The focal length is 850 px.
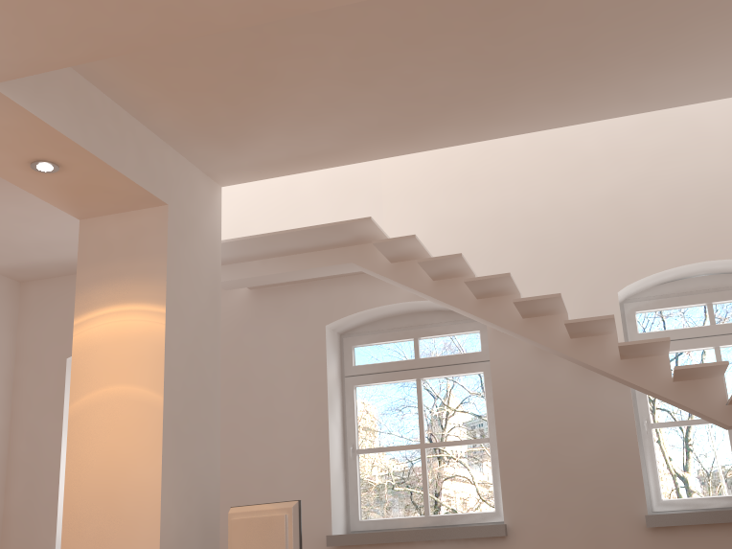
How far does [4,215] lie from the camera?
6.38 m

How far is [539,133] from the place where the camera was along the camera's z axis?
673 centimetres

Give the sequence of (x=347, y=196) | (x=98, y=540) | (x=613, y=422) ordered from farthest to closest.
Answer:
(x=347, y=196) > (x=613, y=422) > (x=98, y=540)

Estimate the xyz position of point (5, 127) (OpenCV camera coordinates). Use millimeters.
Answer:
(-1784, -725, 4295)

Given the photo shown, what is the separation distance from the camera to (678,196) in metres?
6.25

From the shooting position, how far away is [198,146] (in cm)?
544

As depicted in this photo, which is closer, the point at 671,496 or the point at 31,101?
the point at 31,101

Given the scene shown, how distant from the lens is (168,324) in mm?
5100

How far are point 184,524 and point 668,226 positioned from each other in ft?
13.0

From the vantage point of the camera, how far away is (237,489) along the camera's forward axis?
670cm

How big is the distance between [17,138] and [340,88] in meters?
1.72

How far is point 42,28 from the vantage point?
11.5 ft

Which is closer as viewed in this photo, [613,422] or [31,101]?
[31,101]

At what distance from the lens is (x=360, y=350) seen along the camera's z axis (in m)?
8.95

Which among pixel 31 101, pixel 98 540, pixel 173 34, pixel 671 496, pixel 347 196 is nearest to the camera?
pixel 173 34

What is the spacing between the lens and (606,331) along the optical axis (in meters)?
5.37

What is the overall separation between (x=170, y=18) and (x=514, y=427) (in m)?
3.91

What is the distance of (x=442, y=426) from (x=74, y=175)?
4.80 metres

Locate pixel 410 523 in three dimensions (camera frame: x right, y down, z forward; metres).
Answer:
(0.34, 1.92, 6.53)

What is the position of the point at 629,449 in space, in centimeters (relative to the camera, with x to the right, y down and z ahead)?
(185, 123, 586)

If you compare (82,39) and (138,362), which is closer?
(82,39)

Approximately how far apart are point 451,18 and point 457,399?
16.3 ft

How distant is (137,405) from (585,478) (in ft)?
10.1
